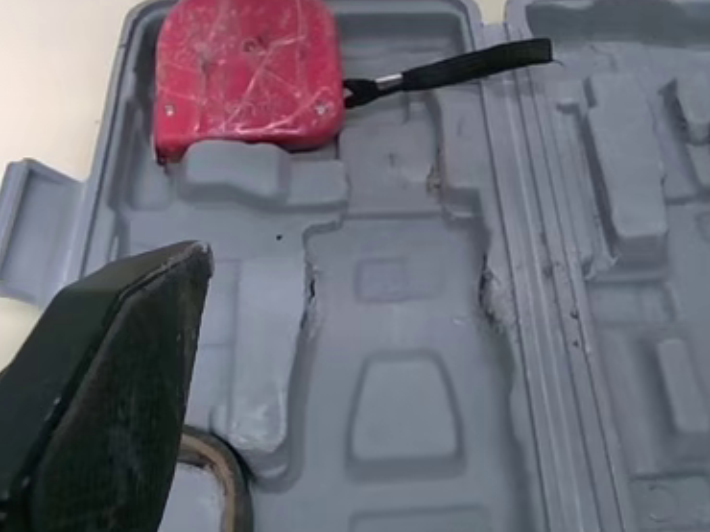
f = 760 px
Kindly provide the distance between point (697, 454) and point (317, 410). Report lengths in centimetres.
9.6
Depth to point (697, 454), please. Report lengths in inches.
7.3
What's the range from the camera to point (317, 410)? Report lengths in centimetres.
19.9
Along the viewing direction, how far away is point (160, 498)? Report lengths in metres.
0.085
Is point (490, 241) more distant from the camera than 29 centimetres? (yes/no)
no
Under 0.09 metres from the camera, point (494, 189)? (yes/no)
no
